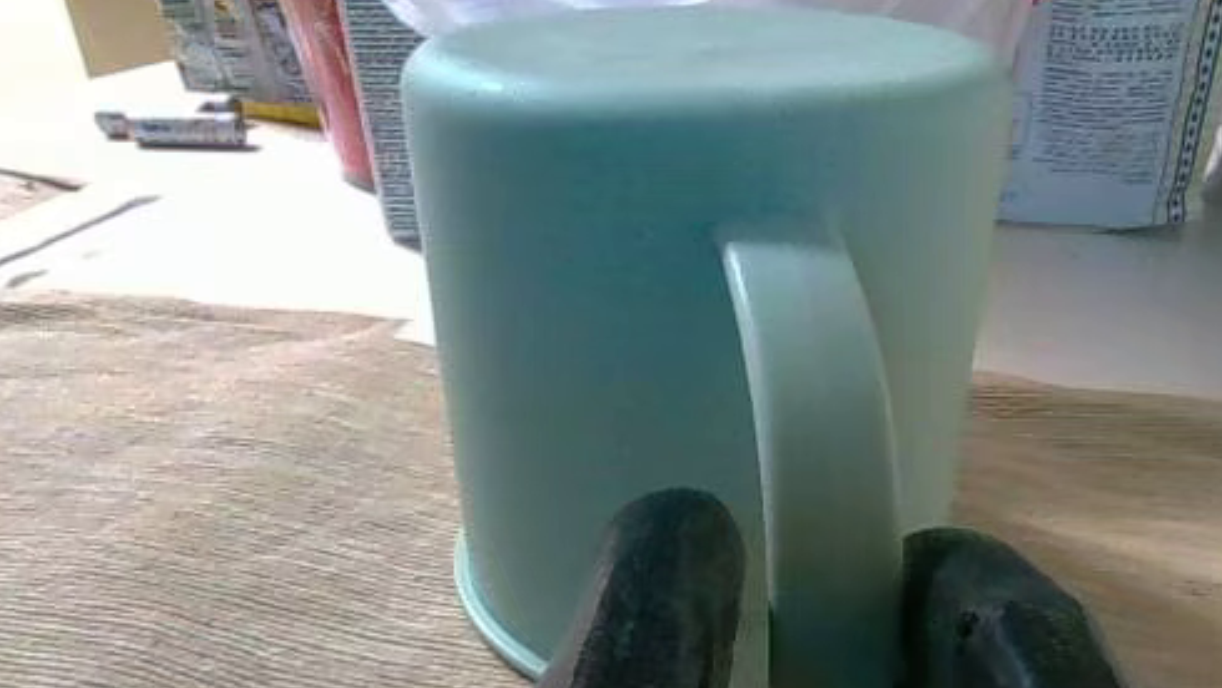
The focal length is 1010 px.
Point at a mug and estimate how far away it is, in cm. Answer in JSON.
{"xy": [709, 220], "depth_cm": 10.6}
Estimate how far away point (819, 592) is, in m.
0.093
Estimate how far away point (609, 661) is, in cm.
7.1
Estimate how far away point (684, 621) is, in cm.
7.7
